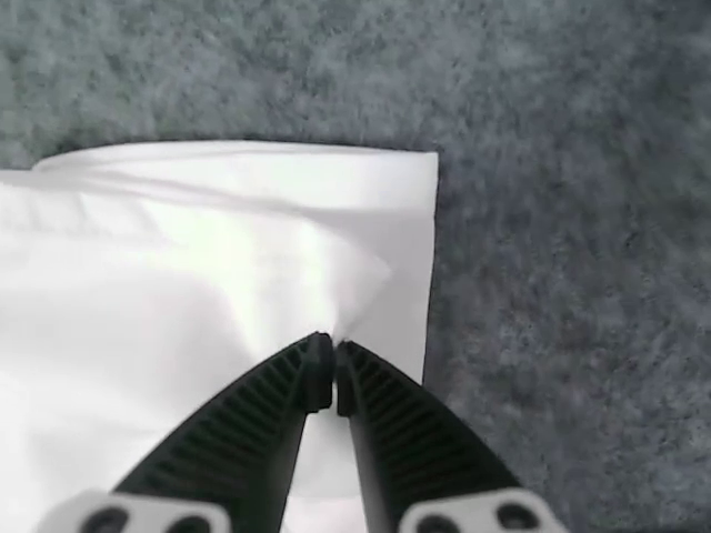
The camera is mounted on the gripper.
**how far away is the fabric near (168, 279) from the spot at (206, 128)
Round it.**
4 cm

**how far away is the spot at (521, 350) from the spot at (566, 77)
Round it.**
8 cm

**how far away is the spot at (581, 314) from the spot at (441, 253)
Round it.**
5 cm

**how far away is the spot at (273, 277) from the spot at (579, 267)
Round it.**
9 cm

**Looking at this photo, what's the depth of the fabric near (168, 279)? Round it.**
14 cm

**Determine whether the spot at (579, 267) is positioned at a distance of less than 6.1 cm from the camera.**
No

